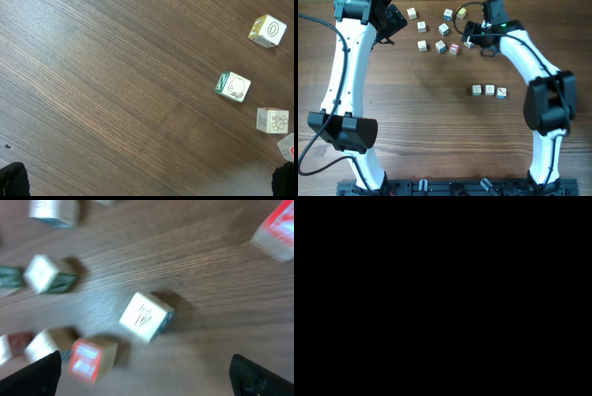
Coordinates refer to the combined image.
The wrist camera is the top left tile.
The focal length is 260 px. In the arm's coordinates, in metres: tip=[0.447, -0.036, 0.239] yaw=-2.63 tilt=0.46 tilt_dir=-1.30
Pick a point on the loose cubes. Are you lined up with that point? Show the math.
Loose cubes: at (273, 119)
Spot straight below the gripper: (132, 107)
Offset right in the picture ~ 0.181 m
Offset up in the picture ~ -0.013 m
Picture right, in the arm's axes = (cos(yaw), sin(yaw)) = (cos(-2.63), sin(-2.63)) = (-0.872, -0.490)
Picture up, in the arm's axes = (-sin(yaw), cos(yaw)) = (0.490, -0.872)
Move = offset right * picture right + offset up * picture up = 0.181 * (-0.872, -0.490) + (-0.013) * (0.490, -0.872) = (-0.164, -0.077) m
Target = tip + move = (0.447, -0.036) + (-0.164, -0.077) = (0.283, -0.113) m
Distance to move = sqrt((-0.164)**2 + (-0.077)**2) = 0.181 m
Lined up (within 0.02 m)? 0.181 >= 0.02, so no
